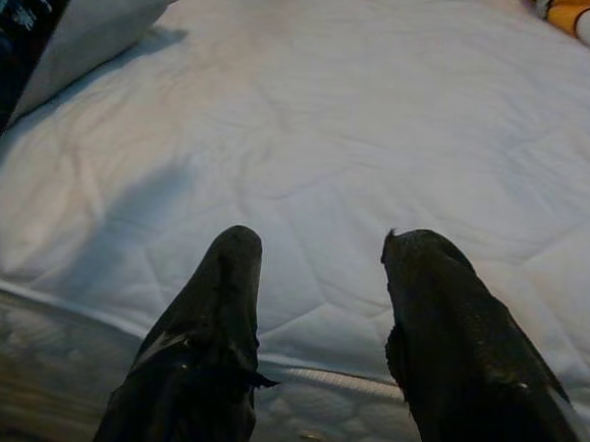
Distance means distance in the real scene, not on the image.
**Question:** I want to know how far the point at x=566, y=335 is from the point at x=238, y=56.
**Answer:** 47.5 centimetres

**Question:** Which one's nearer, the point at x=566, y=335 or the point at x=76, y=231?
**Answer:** The point at x=566, y=335

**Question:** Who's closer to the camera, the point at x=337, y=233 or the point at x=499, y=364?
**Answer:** The point at x=499, y=364

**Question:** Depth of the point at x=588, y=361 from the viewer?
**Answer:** 29.0 centimetres

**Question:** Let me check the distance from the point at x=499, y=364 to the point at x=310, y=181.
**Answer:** 31.7 centimetres

